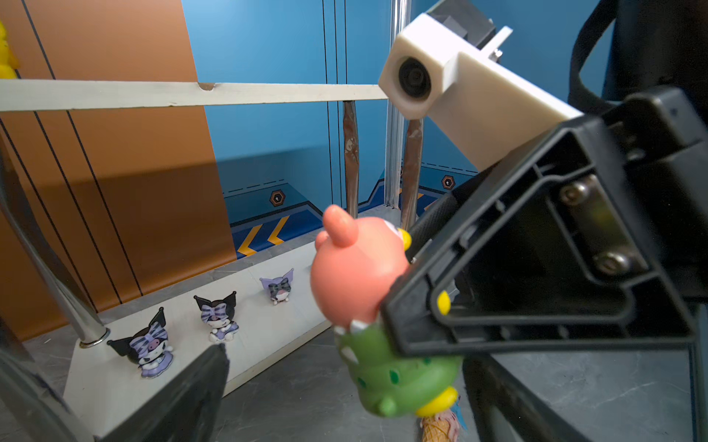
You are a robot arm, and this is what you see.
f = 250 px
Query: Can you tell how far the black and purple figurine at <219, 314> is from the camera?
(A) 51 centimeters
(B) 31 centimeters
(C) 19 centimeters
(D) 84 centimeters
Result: B
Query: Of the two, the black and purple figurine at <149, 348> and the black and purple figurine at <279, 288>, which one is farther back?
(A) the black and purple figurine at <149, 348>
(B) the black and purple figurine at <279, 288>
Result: B
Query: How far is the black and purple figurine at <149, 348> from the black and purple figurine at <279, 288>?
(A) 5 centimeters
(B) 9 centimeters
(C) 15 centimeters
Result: C
